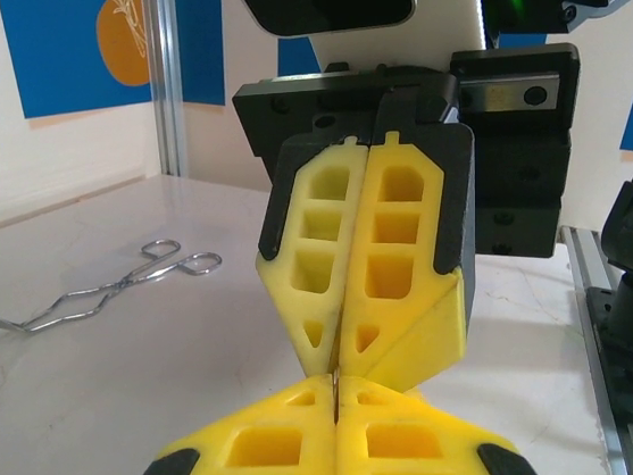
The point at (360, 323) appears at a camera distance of 9.7 centimeters.
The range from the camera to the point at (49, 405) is 31.9 centimeters.
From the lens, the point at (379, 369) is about 9.4 centimeters away.
